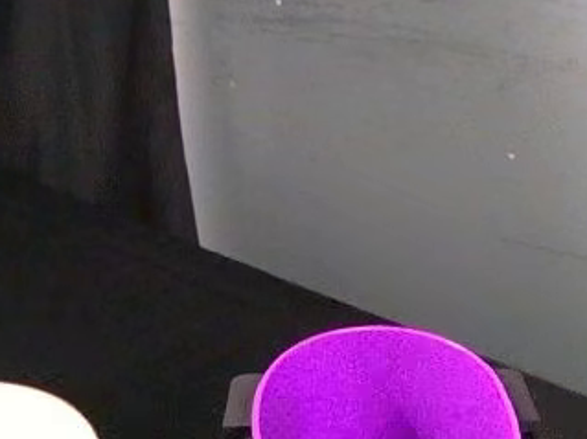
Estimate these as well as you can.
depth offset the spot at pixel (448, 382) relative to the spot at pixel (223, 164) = -85.8 cm
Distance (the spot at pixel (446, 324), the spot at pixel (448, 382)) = 69.8 cm
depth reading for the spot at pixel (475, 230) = 77.3 cm
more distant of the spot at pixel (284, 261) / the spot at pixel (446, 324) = the spot at pixel (284, 261)
